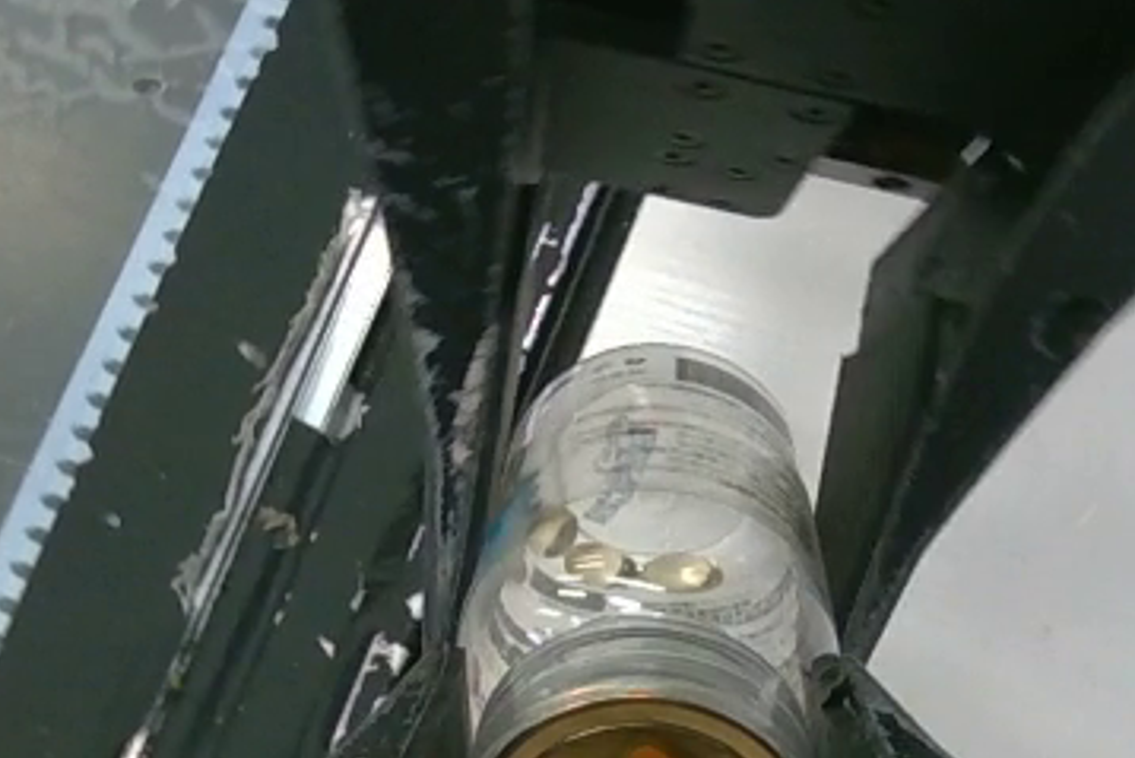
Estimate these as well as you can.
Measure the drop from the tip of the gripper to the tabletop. 19.4 cm
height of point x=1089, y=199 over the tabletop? 22.5 cm
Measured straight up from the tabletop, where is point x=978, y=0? 23.1 cm
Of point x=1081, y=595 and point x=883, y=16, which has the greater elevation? point x=883, y=16
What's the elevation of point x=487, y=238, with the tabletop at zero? 21.5 cm
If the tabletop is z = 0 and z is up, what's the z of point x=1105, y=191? 22.6 cm
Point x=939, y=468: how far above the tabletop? 19.0 cm
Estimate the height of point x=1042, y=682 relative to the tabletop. 0.0 cm
